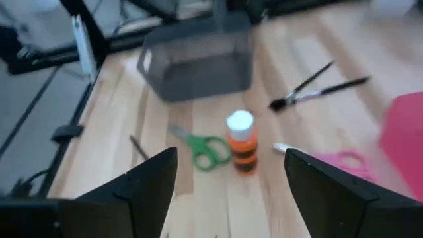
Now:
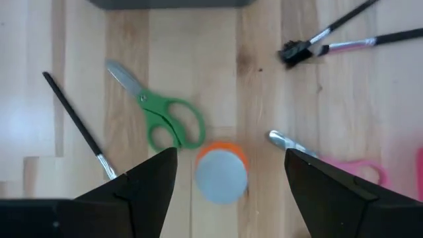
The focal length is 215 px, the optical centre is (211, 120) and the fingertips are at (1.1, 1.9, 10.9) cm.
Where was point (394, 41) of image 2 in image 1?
[333, 91]
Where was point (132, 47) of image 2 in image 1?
[183, 117]
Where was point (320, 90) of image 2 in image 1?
[299, 120]
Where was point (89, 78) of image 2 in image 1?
[156, 135]
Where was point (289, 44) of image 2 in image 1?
[273, 101]
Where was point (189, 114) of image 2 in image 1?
[220, 145]
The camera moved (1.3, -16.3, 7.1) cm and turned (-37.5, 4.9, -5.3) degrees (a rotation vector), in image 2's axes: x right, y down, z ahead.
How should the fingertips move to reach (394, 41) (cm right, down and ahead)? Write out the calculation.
In image 1: (333, 91)
Lens distortion: small
Without the rotation = (333, 91) rotated by (37.5, -4.9, 5.3) degrees = (358, -71)
Parallax in y = -71 - 41 = -112 px
Pixels from centre = -71 - 120 = -191 px
Depth = (focal length · move down - pixels from centre · move ahead) / parallax = (215 · (-16.3) - (-191) · 7.1) / (-112) = (-3504.5 - (-1356.1)) / (-112) = -2148.4 / (-112) = 19.2 cm
Right of the camera ≈ 16.6 cm
Down from the camera ≈ -7.0 cm
From the fingertips = (right, down, depth) - fingertips = (16.6, -7.0, 19.2) - (1.1, 1.9, 10.9) = (15.5, -8.9, 8.3) cm
Would closing now pinch that exact spot? no
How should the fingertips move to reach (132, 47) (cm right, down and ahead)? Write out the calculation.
In image 1: (183, 117)
Lens distortion: small
Without the rotation = (183, 117) rotated by (37.5, -4.9, 5.3) degrees = (161, -56)
Parallax in y = -56 - 47 = -103 px
Pixels from centre = -56 - 120 = -176 px
Depth = (focal length · move down - pixels from centre · move ahead) / parallax = (215 · (-16.3) - (-176) · 7.1) / (-103) = (-3504.5 - (-1249.6)) / (-103) = -2254.9 / (-103) = 21.9 cm
Right of the camera = (x - centre x) · depth / focal length = (132 - 211) · 21.9 / 215 = -8.0 cm
Down from the camera = (y - centre y) · depth / focal length = (47 - 120) · 21.9 / 215 = -7.4 cm
From the fingertips = (right, down, depth) - fingertips = (-8.0, -7.4, 21.9) - (1.1, 1.9, 10.9) = (-9.1, -9.3, 11.0) cm
Would closing now pinch that exact spot? no
